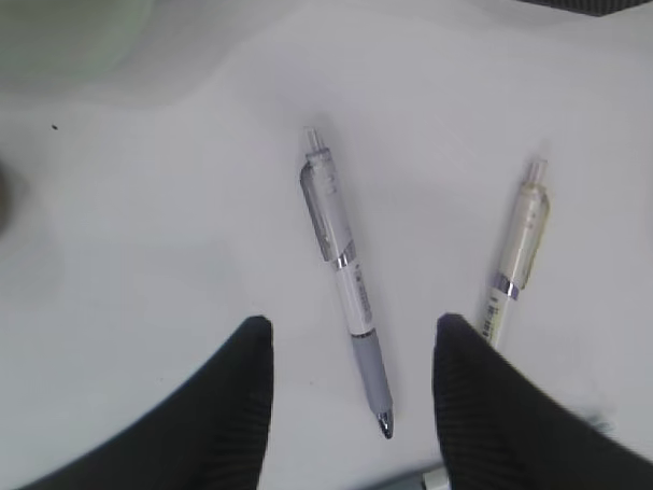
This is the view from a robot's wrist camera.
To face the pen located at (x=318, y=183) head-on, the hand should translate 0.5 inches to the left and 0.2 inches up.
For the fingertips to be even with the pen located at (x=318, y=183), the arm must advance 4.4 inches.
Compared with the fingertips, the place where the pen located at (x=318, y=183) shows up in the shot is higher.
